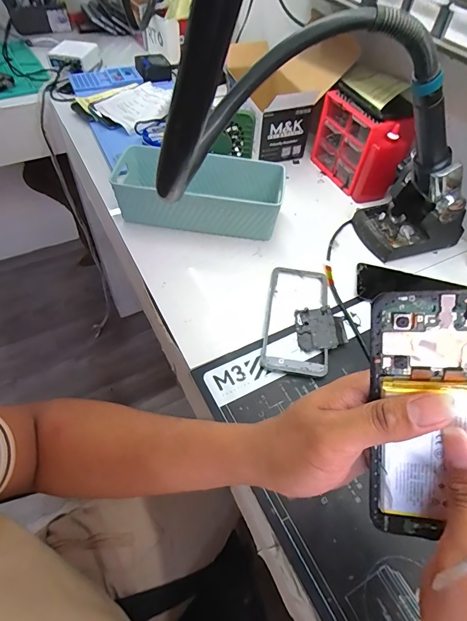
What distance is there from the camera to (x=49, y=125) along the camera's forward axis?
738mm

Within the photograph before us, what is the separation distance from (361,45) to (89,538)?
80.3 cm

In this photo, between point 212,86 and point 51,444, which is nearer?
point 212,86

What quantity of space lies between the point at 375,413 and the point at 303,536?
184mm

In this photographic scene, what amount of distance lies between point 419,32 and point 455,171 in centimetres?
18.4

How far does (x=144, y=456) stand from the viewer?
0.29 metres

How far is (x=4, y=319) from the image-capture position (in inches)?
54.42

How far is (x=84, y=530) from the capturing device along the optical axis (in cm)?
47.0

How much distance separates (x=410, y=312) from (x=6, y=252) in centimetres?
155.7

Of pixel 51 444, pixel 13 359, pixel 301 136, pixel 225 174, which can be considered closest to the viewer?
pixel 51 444

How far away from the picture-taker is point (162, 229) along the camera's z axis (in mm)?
553

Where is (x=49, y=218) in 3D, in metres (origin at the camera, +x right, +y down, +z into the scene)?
(-0.679, -0.341, 1.343)

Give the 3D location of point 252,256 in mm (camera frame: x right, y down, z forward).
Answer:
(28, -79, 536)

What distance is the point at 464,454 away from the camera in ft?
0.64

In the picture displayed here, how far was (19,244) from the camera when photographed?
1.40 metres

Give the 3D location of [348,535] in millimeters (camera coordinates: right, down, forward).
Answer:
(101, 200, 322)

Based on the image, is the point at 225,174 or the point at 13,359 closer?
the point at 225,174

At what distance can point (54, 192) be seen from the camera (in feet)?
4.08

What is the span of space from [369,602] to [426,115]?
47.2cm

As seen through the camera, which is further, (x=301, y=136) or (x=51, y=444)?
(x=301, y=136)

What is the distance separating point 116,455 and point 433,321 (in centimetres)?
25.0

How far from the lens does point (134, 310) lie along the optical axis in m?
1.34

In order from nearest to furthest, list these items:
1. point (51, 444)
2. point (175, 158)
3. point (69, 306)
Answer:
point (175, 158)
point (51, 444)
point (69, 306)
